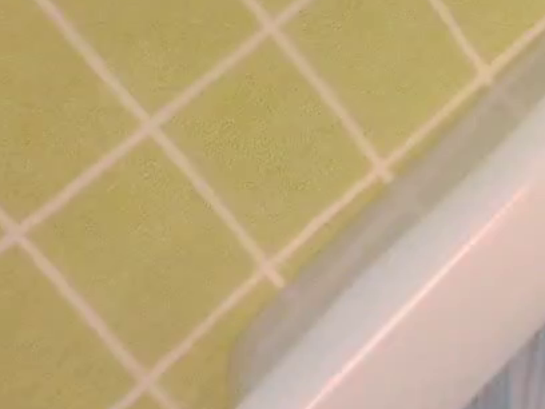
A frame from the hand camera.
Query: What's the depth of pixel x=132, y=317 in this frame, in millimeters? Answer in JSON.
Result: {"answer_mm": 298}
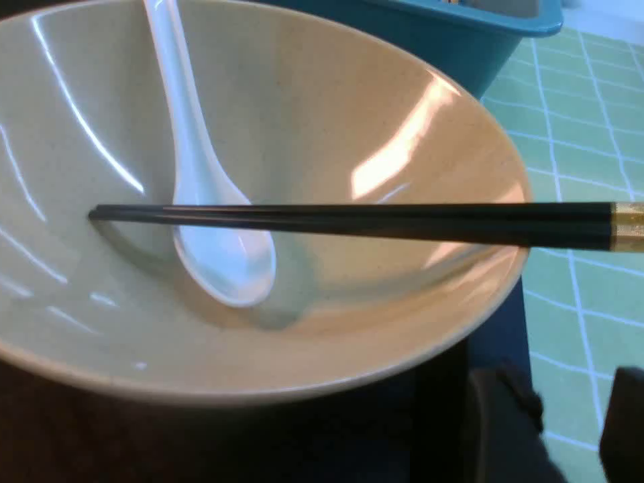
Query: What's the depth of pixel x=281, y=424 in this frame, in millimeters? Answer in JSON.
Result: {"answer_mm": 224}
